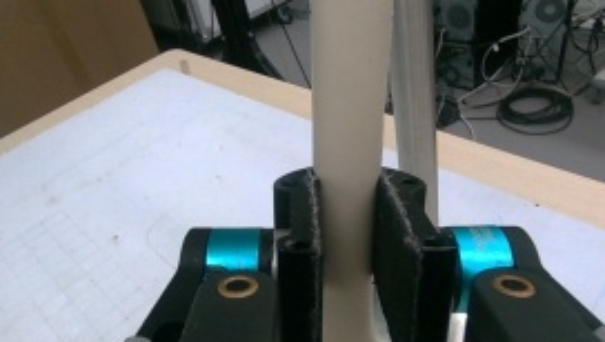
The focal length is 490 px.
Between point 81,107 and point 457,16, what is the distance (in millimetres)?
1270

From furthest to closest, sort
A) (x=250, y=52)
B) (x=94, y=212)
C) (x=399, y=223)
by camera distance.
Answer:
1. (x=250, y=52)
2. (x=94, y=212)
3. (x=399, y=223)

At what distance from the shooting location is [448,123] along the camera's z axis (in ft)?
5.263

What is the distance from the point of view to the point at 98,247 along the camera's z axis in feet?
1.501

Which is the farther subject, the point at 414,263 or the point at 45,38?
the point at 45,38

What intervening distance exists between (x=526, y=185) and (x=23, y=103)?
2065 mm

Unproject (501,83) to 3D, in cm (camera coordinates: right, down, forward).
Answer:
(69.4, -30.5, 170.7)

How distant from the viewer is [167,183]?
0.519 meters

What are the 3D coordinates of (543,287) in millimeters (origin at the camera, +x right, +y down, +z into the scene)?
(34, 17, 68)

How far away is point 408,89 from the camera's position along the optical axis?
0.682 ft

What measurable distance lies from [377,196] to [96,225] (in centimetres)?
44.5

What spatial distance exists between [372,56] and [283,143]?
17.67 inches

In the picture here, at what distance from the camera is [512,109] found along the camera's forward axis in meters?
1.577

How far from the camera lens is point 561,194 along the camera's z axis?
413 mm

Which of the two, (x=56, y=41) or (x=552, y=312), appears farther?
(x=56, y=41)

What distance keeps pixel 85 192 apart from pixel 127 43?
1.727 metres

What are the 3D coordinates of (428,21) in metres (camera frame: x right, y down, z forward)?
(0.049, -0.058, 0.192)

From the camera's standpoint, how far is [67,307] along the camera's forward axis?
15.84 inches

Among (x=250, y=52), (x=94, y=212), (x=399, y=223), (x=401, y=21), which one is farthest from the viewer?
(x=250, y=52)

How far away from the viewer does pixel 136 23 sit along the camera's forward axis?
208.7cm

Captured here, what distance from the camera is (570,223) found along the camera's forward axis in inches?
14.63

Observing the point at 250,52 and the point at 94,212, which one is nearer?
the point at 94,212

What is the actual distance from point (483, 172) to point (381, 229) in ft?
1.266
